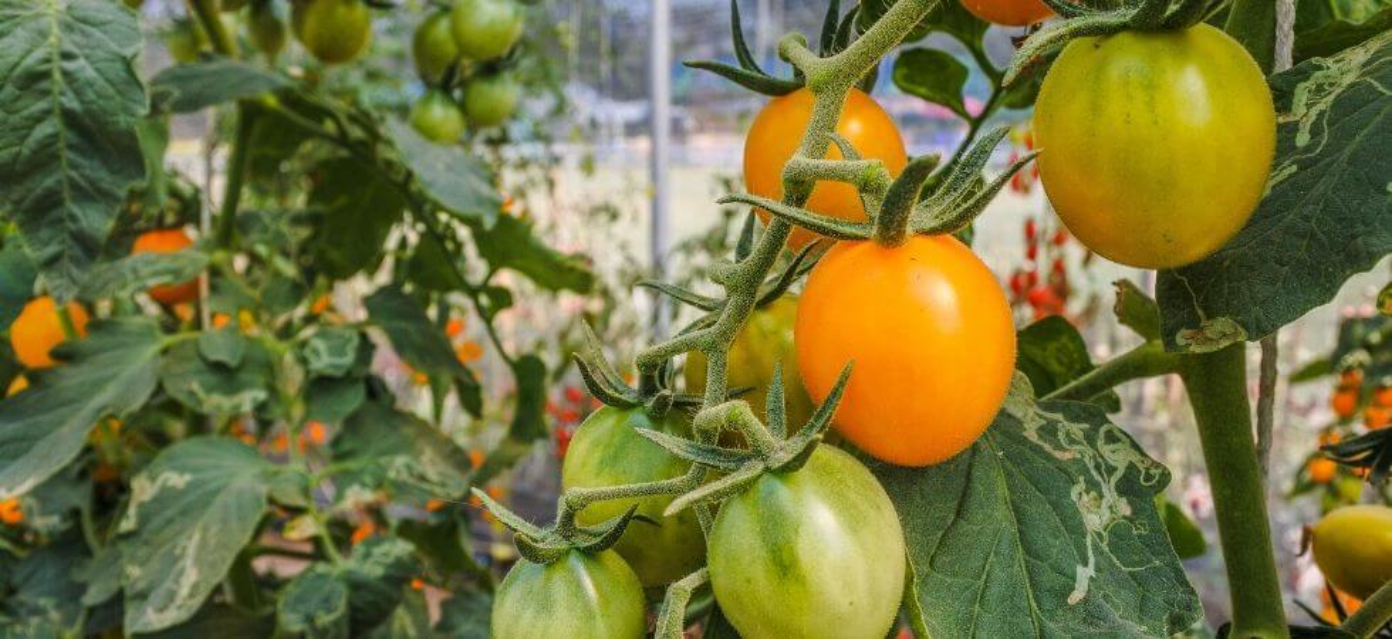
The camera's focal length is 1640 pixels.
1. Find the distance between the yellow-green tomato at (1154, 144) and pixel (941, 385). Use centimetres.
5.3
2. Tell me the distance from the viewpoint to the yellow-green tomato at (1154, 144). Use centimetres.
27.1
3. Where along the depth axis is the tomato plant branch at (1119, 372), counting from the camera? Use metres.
0.378
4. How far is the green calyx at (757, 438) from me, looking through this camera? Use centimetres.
27.2
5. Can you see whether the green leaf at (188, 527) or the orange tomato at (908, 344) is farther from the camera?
green leaf
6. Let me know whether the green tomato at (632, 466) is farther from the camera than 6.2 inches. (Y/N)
Y
